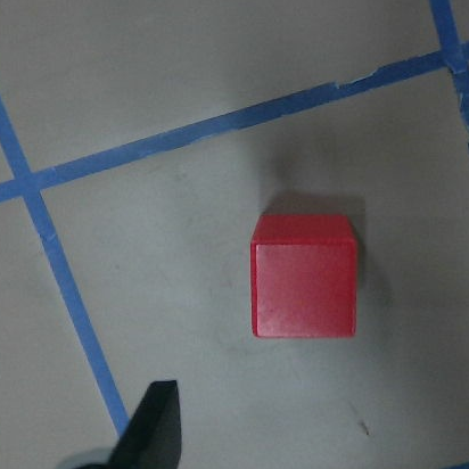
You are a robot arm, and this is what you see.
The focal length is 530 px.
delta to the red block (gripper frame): Left by 0.9 cm; up by 2.4 cm; forward by 8.1 cm.
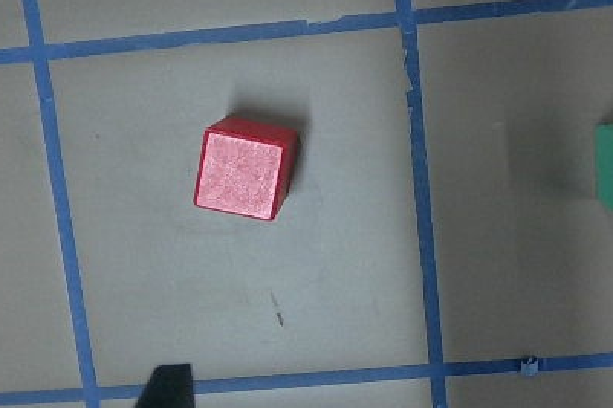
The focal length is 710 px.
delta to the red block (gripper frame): Left by 7.3 cm; up by 0.9 cm; forward by 25.4 cm.
